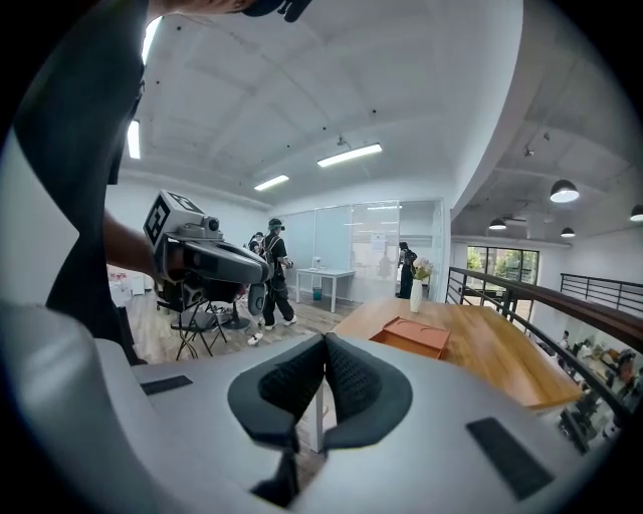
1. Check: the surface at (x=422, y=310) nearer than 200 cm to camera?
yes
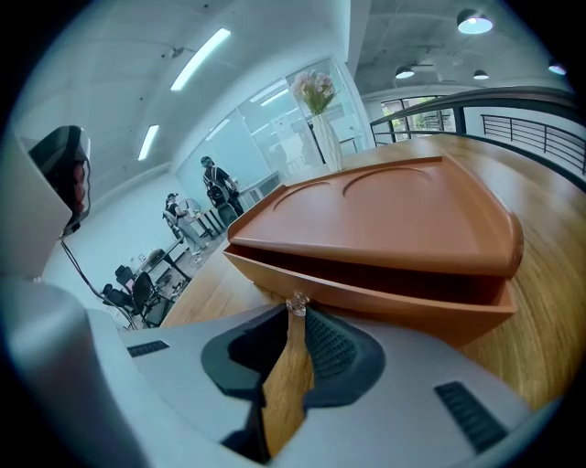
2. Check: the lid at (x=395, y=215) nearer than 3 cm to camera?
no
